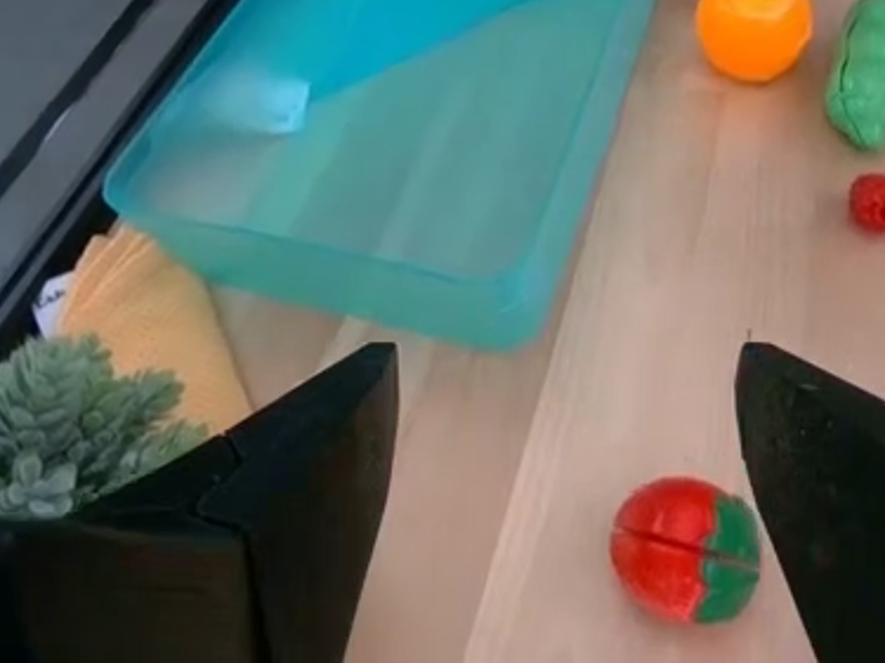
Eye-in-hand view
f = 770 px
camera-to-red tomato at x=687, y=550 distance: 8.9 inches
horizontal and vertical fingertip correction for the red tomato at x=687, y=550: 1.8 inches right and 4.2 inches down
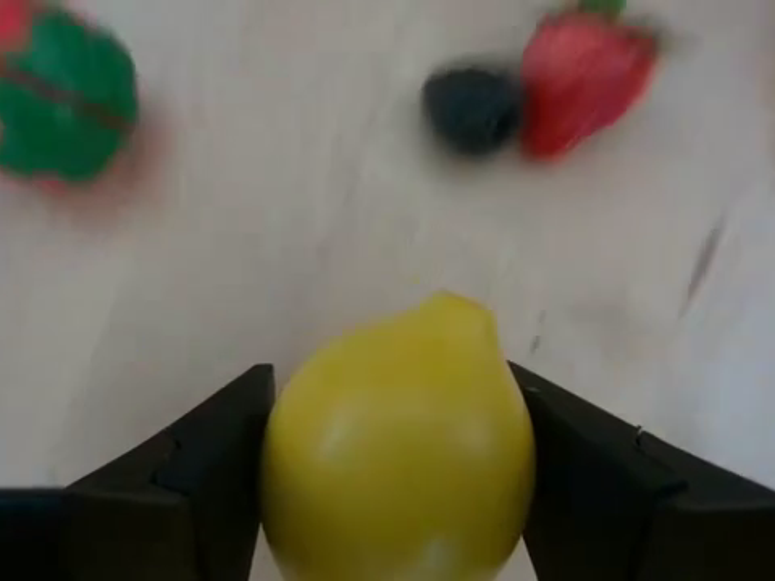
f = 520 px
camera-to-lemon at x=396, y=439 distance: 2.8 inches
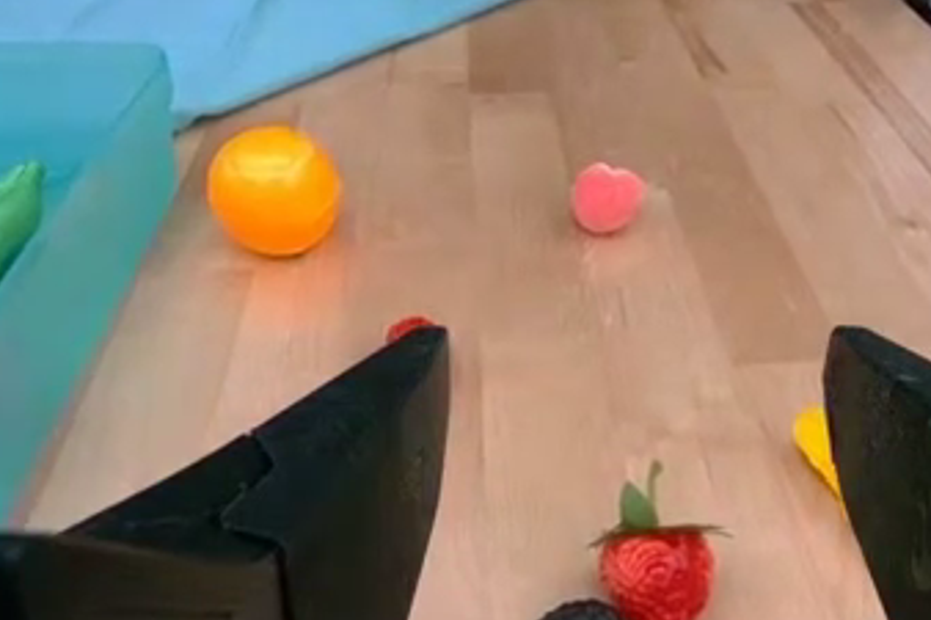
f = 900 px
camera-to-strawberry at x=662, y=569 distance: 9.5 inches
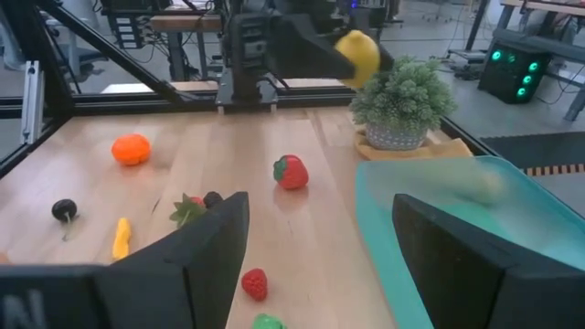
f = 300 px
camera-to-tan wooden dish at x=374, y=152 distance: 18.0 inches
